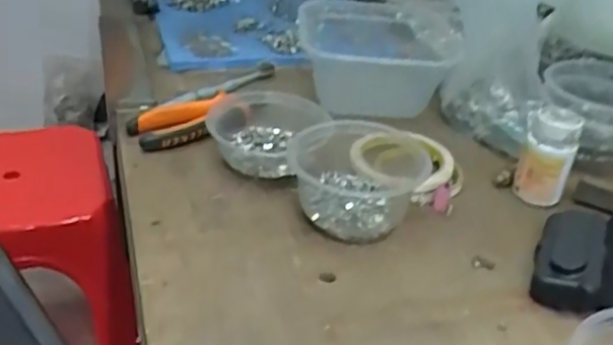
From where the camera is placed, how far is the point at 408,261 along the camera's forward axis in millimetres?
521

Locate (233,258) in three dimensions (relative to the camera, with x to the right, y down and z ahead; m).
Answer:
(-0.056, 0.066, 0.506)

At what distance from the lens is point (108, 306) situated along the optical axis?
100.9cm

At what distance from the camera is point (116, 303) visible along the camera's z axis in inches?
39.42

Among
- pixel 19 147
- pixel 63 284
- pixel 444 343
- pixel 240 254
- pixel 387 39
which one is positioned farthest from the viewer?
pixel 63 284

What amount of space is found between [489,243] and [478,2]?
0.858 ft

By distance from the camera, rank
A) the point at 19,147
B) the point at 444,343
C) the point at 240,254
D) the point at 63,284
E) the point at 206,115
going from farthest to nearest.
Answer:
the point at 63,284 > the point at 19,147 > the point at 206,115 > the point at 240,254 > the point at 444,343

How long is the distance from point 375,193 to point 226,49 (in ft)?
1.044

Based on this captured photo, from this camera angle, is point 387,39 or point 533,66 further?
point 387,39

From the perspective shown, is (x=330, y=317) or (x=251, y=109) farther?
(x=251, y=109)

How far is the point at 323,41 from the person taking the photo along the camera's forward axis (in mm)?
844

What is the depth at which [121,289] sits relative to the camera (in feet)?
3.242

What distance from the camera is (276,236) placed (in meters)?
0.543

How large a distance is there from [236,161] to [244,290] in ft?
0.505

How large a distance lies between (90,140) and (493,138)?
655 mm

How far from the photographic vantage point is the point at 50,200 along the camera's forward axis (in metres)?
0.973

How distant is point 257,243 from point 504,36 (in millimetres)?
346

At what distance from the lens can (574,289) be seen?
0.481 metres

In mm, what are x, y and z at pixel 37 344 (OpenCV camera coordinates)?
(-313, 200, 764)

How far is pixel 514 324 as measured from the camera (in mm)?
478

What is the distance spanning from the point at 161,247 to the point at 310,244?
118mm

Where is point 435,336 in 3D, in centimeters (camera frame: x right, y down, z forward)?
(9.2, 11.6, 46.5)

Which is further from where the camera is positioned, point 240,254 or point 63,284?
point 63,284
